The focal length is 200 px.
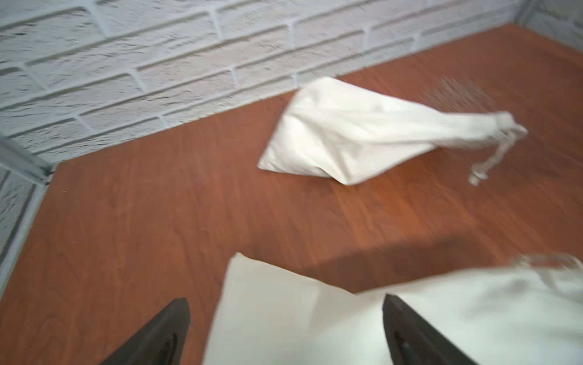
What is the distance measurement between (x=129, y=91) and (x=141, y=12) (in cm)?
13.7

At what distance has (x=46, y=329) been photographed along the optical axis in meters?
0.268

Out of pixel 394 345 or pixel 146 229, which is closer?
pixel 394 345

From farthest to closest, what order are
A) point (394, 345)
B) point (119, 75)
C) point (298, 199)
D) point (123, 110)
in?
point (123, 110)
point (119, 75)
point (298, 199)
point (394, 345)

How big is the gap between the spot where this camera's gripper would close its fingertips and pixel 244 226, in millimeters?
223

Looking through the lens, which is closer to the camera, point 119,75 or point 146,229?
point 146,229

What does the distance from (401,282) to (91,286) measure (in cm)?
42.0

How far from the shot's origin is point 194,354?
233 millimetres

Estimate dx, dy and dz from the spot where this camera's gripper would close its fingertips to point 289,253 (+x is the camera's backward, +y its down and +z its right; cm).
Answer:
(-18.4, 3.3, 0.3)

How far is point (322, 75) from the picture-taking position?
47.5 centimetres

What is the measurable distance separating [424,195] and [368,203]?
0.081 meters

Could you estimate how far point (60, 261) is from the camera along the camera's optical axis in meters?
0.318

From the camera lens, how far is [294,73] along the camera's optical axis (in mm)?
454

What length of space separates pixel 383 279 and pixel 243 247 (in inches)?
7.35

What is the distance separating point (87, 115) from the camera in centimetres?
41.0

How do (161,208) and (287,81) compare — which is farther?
(287,81)

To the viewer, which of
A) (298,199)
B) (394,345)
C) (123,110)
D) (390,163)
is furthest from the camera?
(123,110)

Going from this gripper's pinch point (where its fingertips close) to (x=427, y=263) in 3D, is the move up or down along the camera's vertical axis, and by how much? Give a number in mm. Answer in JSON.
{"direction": "down", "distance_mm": 36}

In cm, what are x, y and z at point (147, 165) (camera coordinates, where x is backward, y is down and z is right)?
(-40.4, -4.2, -27.7)

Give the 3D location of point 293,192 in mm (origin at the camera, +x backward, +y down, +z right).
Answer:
(-329, 6, 10)

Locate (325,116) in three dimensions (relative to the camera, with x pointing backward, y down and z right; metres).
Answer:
(-0.295, -0.096, 0.056)

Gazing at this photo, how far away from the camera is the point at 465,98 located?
38.3cm

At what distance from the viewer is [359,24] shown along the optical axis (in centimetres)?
41.7

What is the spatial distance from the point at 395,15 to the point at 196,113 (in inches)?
18.37

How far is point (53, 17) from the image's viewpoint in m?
0.299

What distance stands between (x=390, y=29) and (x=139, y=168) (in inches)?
23.08

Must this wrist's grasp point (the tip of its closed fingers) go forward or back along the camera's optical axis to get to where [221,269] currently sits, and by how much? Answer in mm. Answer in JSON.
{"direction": "forward", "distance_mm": 184}
